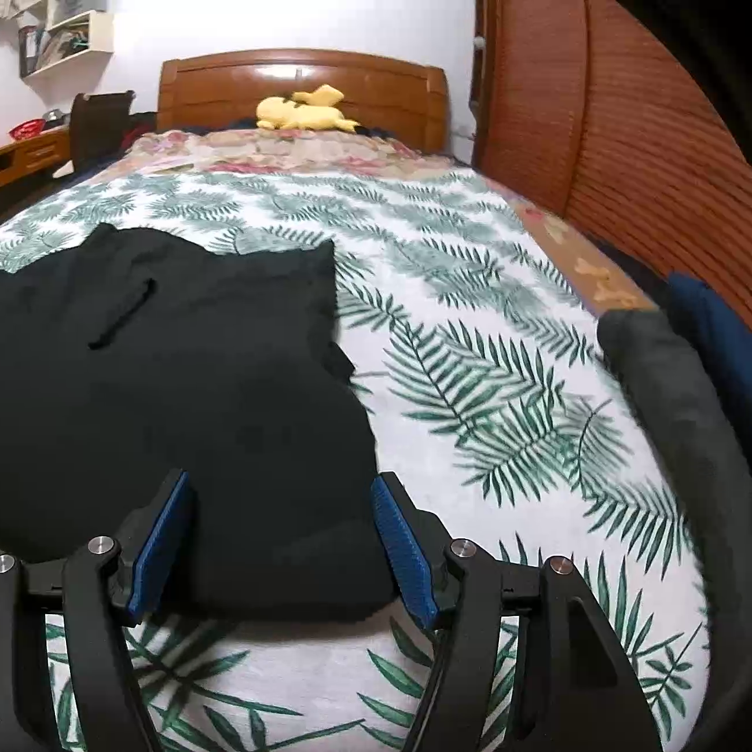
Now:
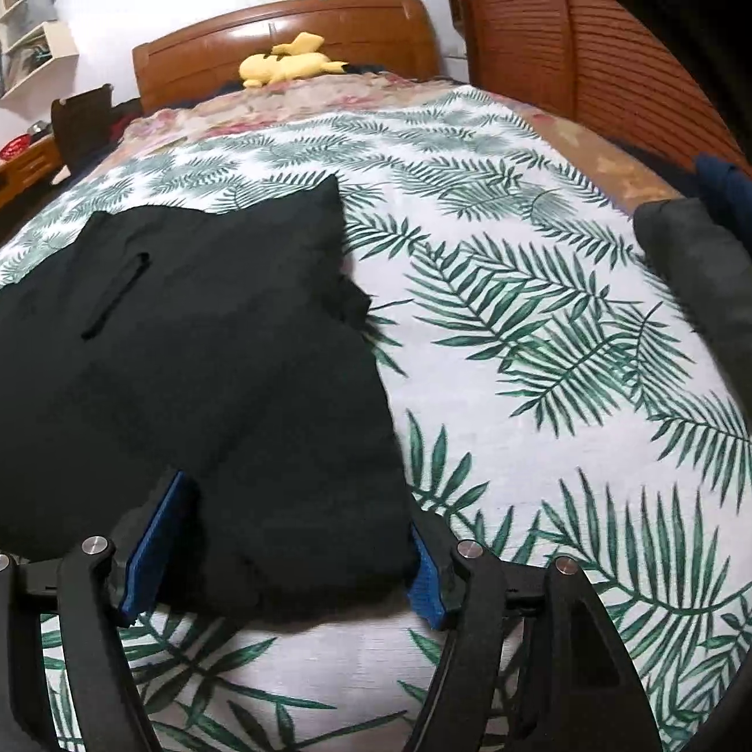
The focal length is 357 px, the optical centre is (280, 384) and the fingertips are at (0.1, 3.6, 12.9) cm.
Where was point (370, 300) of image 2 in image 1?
[353, 367]
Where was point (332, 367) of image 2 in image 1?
[330, 416]
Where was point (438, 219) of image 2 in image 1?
[420, 300]
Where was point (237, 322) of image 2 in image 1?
[244, 365]
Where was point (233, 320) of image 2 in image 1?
[241, 362]
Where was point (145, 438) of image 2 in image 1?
[148, 448]
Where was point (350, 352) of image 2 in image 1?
[345, 405]
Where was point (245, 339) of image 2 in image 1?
[251, 381]
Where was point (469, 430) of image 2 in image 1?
[426, 493]
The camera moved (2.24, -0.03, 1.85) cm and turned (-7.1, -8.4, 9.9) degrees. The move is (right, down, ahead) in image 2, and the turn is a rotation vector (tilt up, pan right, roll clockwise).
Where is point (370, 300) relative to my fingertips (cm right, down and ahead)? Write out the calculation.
Same point in image 1: (353, 367)
Lens distortion: too large to triangulate
Estimated depth ≈ 19.8 cm
Right of the camera ≈ 5.2 cm
Down from the camera ≈ -4.9 cm
From the fingertips = (right, down, depth) − fingertips = (5.2, -4.9, 19.8) − (0.1, 3.6, 12.9) = (5.1, -8.5, 6.9) cm
Would the fingertips close on that exact spot? no
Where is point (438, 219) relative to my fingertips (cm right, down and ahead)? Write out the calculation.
Same point in image 1: (420, 300)
Lens distortion: too large to triangulate
Estimated depth ≈ 25.5 cm
Right of the camera ≈ 13.3 cm
Down from the camera ≈ -13.9 cm
From the fingertips = (right, down, depth) − fingertips = (13.3, -13.9, 25.5) − (0.1, 3.6, 12.9) = (13.2, -17.5, 12.6) cm
Would the fingertips close on that exact spot? no
